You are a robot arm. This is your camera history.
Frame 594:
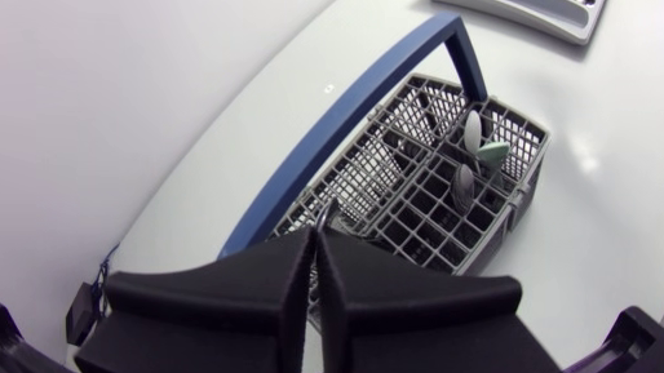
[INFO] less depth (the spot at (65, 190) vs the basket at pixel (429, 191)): The basket at pixel (429, 191).
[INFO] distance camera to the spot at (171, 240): 55.4 cm.
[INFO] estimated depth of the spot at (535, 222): 25.1 cm.
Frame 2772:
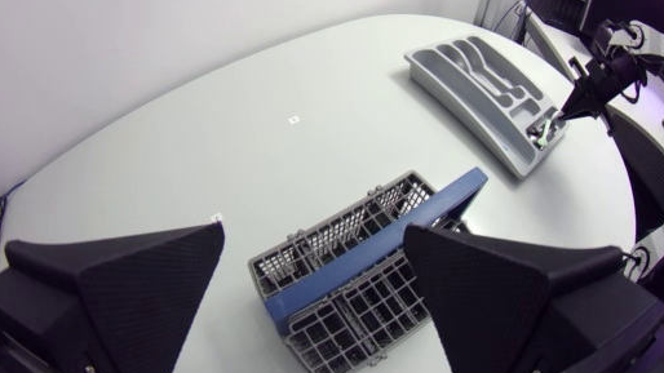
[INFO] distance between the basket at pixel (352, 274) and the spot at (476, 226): 33.3 cm.
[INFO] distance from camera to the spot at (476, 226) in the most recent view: 43.3 cm.
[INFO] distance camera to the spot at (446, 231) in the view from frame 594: 18.6 cm.
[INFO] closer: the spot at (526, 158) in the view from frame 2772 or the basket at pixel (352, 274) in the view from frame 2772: The basket at pixel (352, 274) in the view from frame 2772.
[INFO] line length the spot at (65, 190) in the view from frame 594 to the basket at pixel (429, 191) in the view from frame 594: 82.4 cm.
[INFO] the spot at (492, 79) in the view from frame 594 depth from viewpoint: 34.5 cm.
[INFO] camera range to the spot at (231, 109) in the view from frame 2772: 56.1 cm.
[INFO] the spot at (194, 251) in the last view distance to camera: 8.0 cm.
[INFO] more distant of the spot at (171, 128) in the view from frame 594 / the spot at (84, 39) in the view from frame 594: The spot at (171, 128) in the view from frame 594.
